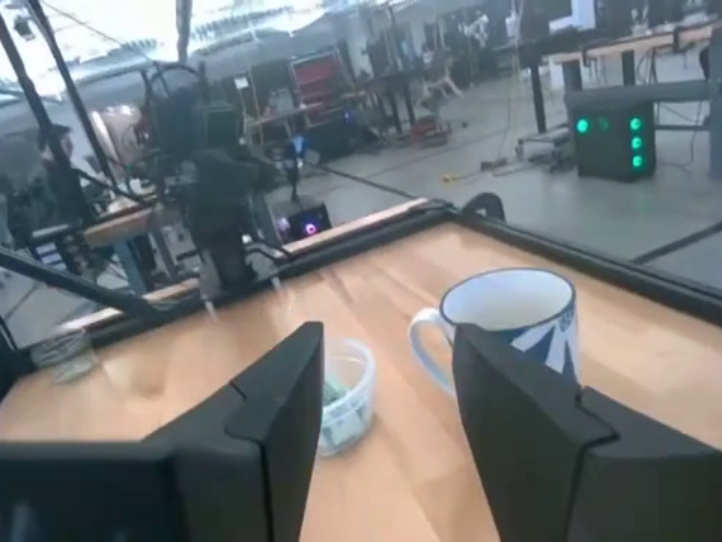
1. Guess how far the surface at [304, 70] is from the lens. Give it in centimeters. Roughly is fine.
About 472 centimeters from the camera.
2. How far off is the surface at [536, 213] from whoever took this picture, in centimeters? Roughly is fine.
Somewhere near 321 centimeters.
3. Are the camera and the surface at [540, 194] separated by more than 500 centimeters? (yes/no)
no
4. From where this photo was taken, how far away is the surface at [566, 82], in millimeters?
Maybe 3626 millimeters.
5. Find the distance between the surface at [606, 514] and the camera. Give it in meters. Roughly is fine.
I'd estimate 0.06 meters.
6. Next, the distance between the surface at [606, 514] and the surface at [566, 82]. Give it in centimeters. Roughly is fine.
Around 411 centimeters.
